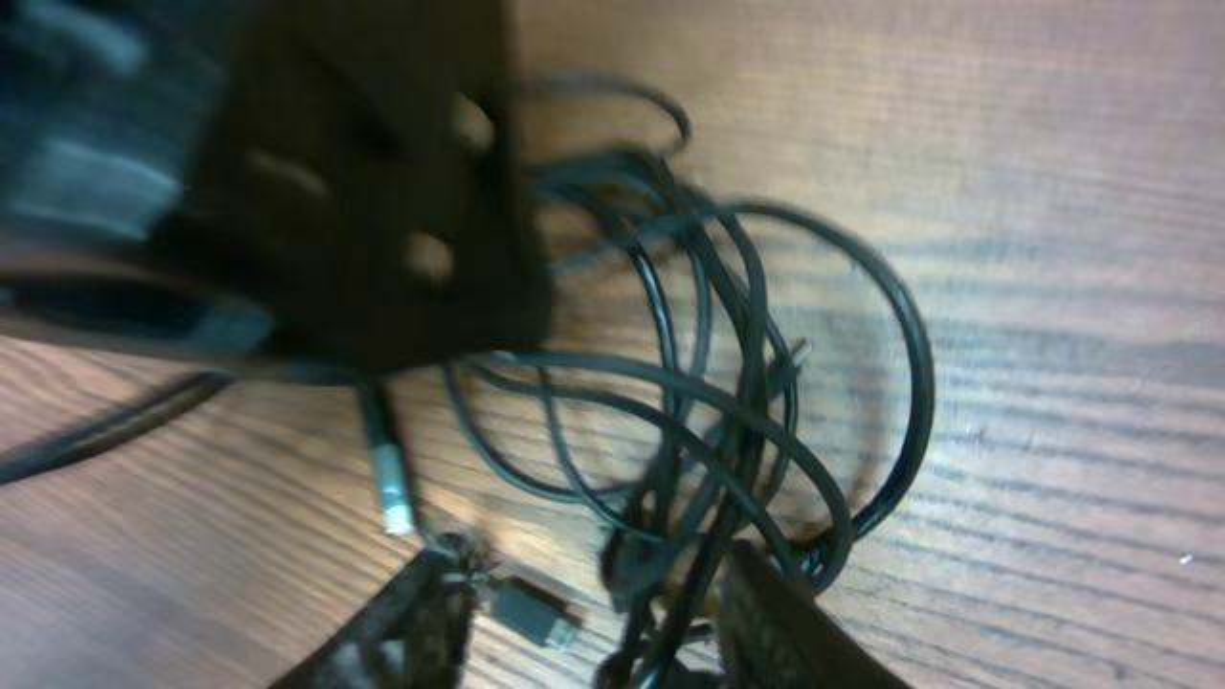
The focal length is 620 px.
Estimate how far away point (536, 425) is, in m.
0.202
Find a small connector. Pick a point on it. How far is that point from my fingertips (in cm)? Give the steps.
Where the fingertips would meet: pixel (605, 569), depth ≈ 9.5 cm
Small connector: pixel (525, 609), depth ≈ 18.7 cm
Ahead = object depth - fingertip depth = 18.7 - 9.5 = 9.2 cm
Right of the fingertips ≈ -2.4 cm
Down from the fingertips ≈ 4.6 cm
Total distance = sqrt(ahead^2 + right^2 + down^2) = sqrt(9.2^2 + (-2.4)^2 + 4.6^2) = 10.6 cm
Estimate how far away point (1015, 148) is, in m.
0.176
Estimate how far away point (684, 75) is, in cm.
20.8
